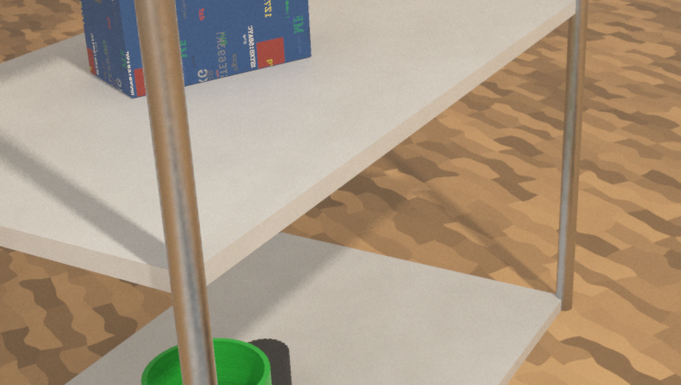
[request] So which is further, the surface at (52,60) or the surface at (354,302)?
[reply] the surface at (354,302)
[request] Out of the surface at (636,211) and the surface at (150,349), which one is the farther away?
[reply] the surface at (636,211)
[request] Estimate the distance that separates the surface at (371,237) and the surface at (618,245).
[reply] 23 centimeters
